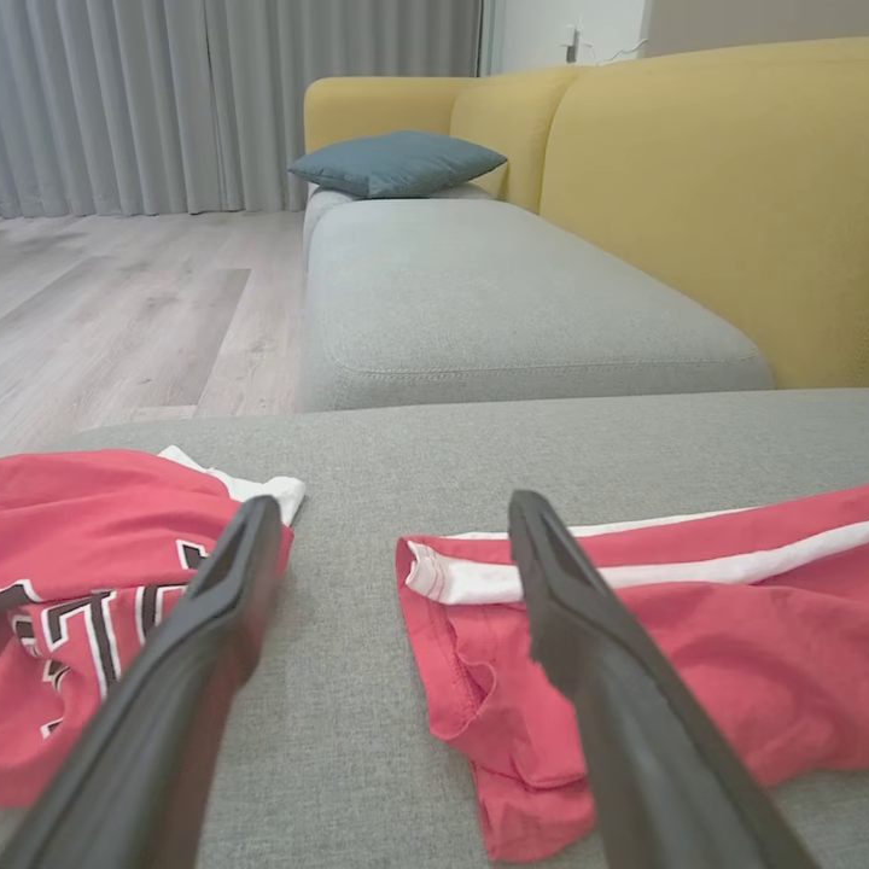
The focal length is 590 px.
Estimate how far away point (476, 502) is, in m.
0.351
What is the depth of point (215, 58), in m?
3.125
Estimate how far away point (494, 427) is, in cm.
44.8
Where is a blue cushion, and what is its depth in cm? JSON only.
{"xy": [404, 164], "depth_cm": 159.2}
